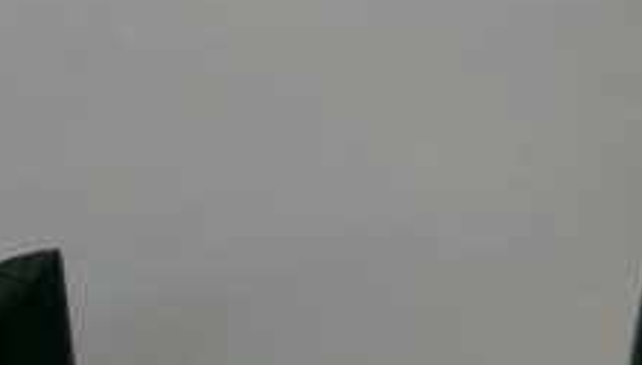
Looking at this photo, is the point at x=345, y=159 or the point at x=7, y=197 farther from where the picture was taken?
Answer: the point at x=345, y=159
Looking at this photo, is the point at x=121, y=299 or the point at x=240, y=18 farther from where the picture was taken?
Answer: the point at x=240, y=18
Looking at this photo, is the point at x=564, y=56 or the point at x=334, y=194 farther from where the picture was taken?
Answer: the point at x=564, y=56
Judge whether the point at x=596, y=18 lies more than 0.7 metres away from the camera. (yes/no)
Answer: no
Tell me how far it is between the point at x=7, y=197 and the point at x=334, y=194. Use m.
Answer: 0.129 metres
